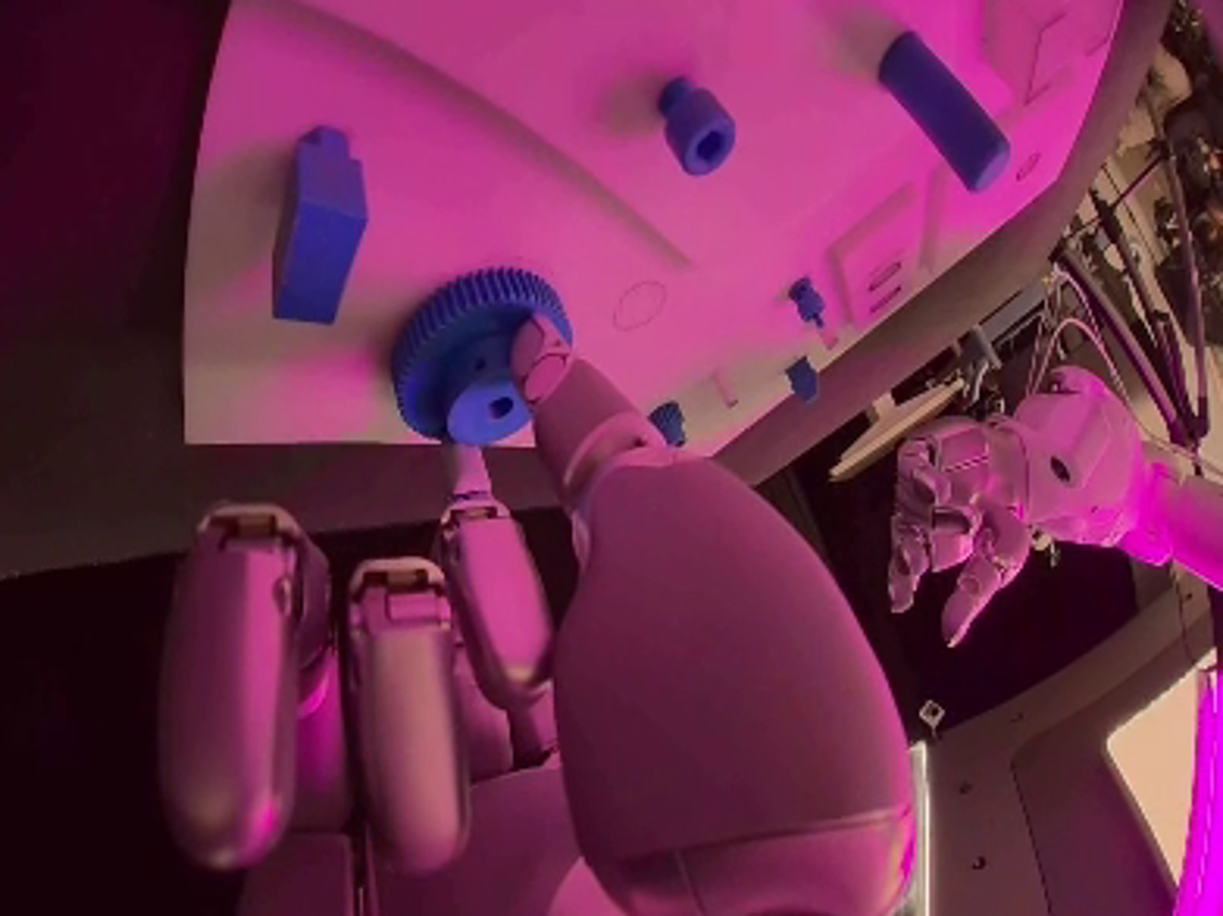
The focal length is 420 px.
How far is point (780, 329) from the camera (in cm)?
21.8
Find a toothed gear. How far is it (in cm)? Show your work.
Pixel: (480, 361)
Edge pixels: (431, 436), (520, 271)
Apparent span = sqrt((520 - 431)^2 + (436 - 271)^2) = 187 px
True span: about 5.0 cm
Depth = focal length * true span / apparent span = 420 * 5.0 / 187 = 11.2 cm
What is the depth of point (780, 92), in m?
0.07
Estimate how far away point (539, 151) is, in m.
0.08
